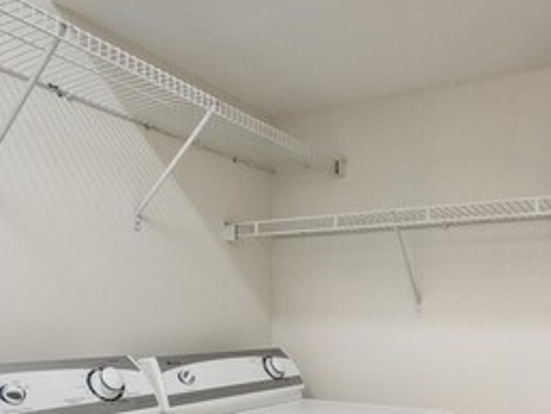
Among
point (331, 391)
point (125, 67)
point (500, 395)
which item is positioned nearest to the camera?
point (125, 67)

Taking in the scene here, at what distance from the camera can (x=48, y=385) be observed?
141cm

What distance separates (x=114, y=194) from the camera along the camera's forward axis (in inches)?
76.3

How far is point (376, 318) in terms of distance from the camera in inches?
90.8

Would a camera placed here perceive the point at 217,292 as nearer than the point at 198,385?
No

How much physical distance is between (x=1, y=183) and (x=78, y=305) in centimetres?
38

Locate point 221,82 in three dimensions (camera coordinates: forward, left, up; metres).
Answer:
(2.40, 0.19, 0.44)

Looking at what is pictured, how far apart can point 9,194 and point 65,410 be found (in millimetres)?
587

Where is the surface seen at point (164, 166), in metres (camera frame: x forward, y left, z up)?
(2.15, 0.37, 0.12)

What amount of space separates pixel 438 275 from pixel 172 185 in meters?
1.01

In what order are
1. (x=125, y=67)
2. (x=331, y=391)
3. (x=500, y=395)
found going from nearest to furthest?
(x=125, y=67)
(x=500, y=395)
(x=331, y=391)

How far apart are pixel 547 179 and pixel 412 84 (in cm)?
61

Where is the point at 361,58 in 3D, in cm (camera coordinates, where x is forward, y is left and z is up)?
(216, -30, 48)

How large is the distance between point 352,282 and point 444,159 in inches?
22.9

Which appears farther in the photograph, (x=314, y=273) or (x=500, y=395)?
(x=314, y=273)

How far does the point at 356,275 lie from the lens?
239 centimetres

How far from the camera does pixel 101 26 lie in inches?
78.6

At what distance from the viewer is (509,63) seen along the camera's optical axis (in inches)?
83.4

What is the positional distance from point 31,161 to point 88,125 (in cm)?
24

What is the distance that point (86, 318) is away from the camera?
178 centimetres

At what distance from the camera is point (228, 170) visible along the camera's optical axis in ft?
8.06

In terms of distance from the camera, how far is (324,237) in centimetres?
249

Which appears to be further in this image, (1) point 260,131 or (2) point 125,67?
(1) point 260,131
